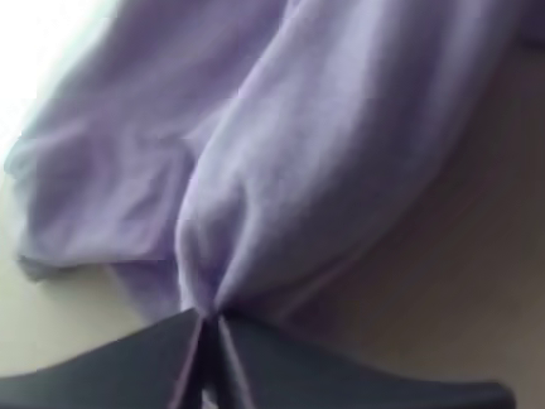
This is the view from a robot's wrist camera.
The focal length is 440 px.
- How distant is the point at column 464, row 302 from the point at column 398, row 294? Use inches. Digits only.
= 1.0
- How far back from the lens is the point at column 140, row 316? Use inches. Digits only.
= 8.1
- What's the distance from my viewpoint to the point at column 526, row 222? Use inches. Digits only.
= 5.5
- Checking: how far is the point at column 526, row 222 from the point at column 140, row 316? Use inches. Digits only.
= 7.0
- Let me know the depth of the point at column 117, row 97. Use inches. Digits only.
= 7.7
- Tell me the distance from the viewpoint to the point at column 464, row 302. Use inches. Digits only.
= 5.7
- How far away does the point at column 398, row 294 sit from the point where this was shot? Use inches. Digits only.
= 6.2
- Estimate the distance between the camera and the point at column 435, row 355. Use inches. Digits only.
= 5.7
